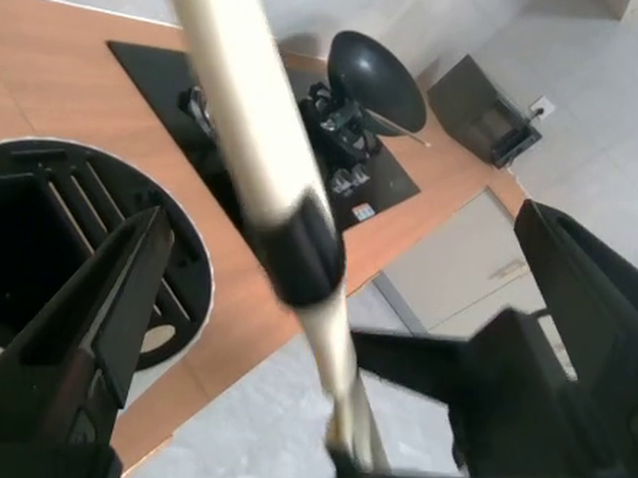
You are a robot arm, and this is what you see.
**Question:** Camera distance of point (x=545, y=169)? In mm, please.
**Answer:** Approximately 1825 mm

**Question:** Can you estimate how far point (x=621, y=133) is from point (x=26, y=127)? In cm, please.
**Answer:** Approximately 188.8 cm

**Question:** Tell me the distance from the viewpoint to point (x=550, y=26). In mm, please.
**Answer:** Approximately 1733 mm

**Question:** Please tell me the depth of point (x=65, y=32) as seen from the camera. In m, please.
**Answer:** Approximately 0.591 m

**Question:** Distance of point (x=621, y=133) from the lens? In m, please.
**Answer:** Approximately 1.697 m

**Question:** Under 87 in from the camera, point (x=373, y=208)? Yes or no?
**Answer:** Yes

